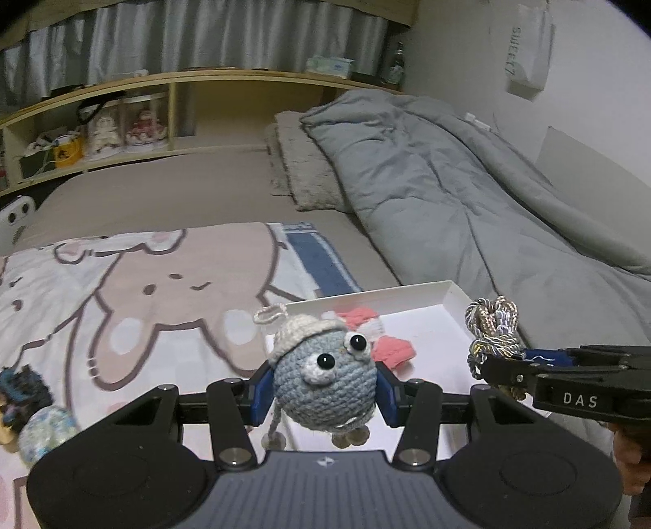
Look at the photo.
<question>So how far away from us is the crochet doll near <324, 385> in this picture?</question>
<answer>11.4 centimeters</answer>
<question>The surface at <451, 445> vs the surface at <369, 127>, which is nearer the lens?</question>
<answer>The surface at <451, 445></answer>
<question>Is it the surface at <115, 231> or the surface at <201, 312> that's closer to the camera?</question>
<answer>The surface at <201, 312></answer>
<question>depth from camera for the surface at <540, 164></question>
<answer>71.1 centimeters</answer>
